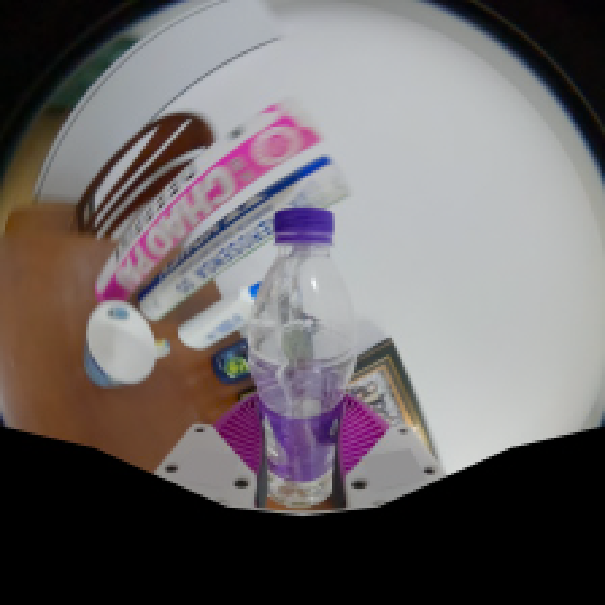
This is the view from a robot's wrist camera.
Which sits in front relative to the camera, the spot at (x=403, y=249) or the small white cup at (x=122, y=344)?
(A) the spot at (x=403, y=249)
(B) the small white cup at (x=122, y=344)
(B)

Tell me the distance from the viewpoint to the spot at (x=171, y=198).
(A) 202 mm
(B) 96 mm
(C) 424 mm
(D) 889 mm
(A)

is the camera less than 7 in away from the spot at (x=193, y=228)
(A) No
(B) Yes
(A)

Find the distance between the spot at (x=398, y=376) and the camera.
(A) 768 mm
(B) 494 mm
(B)

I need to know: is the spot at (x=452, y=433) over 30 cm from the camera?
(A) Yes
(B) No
(A)

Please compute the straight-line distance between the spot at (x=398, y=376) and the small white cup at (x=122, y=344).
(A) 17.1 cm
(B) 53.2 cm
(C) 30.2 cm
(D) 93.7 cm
(B)

